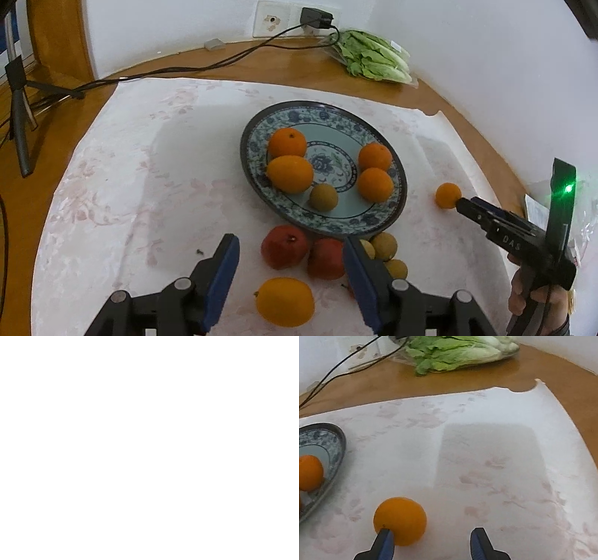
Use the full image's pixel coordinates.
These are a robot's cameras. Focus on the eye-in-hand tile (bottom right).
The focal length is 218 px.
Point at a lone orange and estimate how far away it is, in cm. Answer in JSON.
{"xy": [402, 520], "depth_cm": 13.0}
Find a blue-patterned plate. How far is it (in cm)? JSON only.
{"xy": [327, 438], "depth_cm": 24.1}
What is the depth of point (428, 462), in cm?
19.8
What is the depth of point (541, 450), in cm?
18.1
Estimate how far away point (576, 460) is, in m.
0.161
